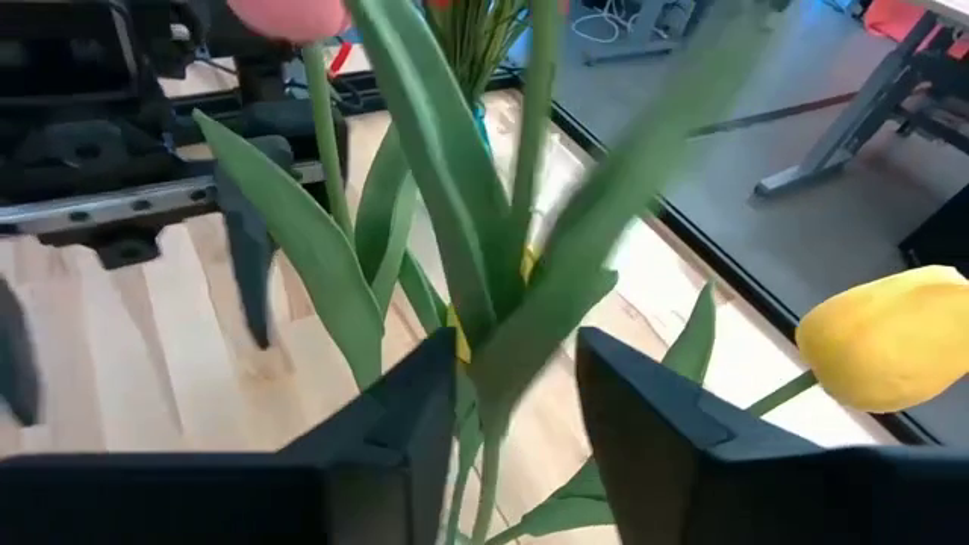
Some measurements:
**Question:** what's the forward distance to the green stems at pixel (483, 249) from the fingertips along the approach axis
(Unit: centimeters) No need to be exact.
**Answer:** 1 cm.

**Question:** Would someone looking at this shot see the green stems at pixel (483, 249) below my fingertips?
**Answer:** No.

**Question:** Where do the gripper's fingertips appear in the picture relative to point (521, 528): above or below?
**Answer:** Above.

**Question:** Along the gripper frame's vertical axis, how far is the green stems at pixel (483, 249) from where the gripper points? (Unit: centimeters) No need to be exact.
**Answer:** Up by 2 cm.

